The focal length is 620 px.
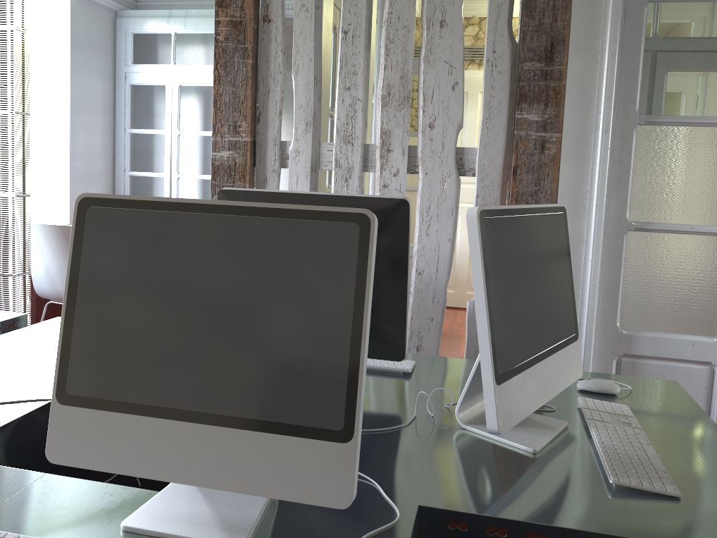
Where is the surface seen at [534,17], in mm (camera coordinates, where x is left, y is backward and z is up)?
(-680, -2352, 968)

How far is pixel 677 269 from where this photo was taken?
7.98ft

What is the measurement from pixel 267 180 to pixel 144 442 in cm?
188

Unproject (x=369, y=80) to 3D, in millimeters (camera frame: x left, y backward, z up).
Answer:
(-70, -3954, 1215)

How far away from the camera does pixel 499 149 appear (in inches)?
98.1

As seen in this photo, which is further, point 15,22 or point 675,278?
point 15,22

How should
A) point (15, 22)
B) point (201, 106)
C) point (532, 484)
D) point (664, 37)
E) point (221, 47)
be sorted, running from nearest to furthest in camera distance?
point (532, 484)
point (664, 37)
point (221, 47)
point (15, 22)
point (201, 106)

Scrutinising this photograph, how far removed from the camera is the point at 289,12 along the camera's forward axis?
6.01 metres

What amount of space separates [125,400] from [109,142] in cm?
592

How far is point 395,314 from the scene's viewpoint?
1.54 metres

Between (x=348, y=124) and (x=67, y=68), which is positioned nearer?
(x=348, y=124)

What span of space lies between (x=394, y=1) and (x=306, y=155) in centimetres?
73

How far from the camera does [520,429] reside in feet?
4.43

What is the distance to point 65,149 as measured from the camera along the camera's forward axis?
18.7ft

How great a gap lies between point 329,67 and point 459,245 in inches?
130

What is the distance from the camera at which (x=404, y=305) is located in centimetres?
153

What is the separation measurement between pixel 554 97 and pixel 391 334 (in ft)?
4.43

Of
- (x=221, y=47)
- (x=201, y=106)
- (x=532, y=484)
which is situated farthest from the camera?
(x=201, y=106)

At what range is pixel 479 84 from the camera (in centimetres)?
578

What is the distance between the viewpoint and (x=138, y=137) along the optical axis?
6645 millimetres

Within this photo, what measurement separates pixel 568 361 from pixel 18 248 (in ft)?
8.93

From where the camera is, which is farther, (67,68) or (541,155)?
(67,68)

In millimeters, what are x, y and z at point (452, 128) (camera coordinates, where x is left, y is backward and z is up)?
(-384, -2518, 572)
